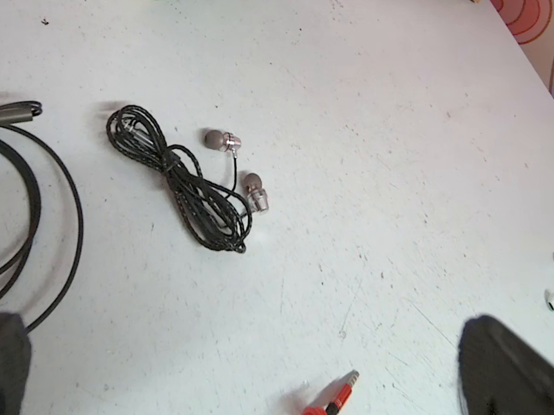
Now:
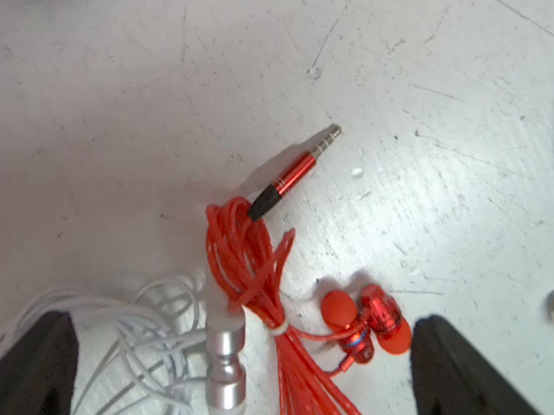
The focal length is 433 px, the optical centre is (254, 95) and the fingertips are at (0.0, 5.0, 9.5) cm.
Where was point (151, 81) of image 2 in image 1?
[264, 320]
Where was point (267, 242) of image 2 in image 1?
out of view
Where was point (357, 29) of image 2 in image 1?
[360, 312]
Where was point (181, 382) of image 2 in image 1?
out of view
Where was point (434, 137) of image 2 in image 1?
[402, 390]
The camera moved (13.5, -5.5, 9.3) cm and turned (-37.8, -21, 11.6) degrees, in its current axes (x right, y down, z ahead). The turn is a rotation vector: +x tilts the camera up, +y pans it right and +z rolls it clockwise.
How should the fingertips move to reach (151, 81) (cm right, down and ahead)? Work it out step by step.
Same point in image 1: (264, 320)
Lens distortion: small
Corrected for the turn = (264, 320) rotated by (37.8, 21, -11.6) degrees = (444, -3)
Shift in x = 444 − 151 = 293 px
Pixels from centre = 444 − 254 = 190 px
Depth = (focal length × move right − pixels from centre × move ahead) ÷ shift = (433 × 13.5 − 190 × 9.3) ÷ 293 = (5845.5 − 1767) ÷ 293 = 4078.5 ÷ 293 = 13.9 cm
Right of the camera = (x − centre x) × depth ÷ focal length = (151 − 254) × 13.9 ÷ 433 = -3.3 cm
Down from the camera = (y − centre y) × depth ÷ focal length = (81 − 95) × 13.9 ÷ 433 = -0.4 cm
Offset = (right, down, depth) − fingertips = (-3.3, -0.4, 13.9) − (0.0, 5.0, 9.5) = (-3.3, -5.4, 4.4) cm
Between the fingers? no
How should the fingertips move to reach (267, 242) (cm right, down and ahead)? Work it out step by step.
Same point in image 1: out of view, so can't triangulate
Depth by eye ≈ 13.8 cm
Right of the camera ≈ 0.4 cm
Down from the camera ≈ 4.4 cm
Offset = (right, down, depth) − fingertips = (0.4, 4.4, 13.8) − (0.0, 5.0, 9.5) = (0.4, -0.6, 4.3) cm
Between the fingers? no
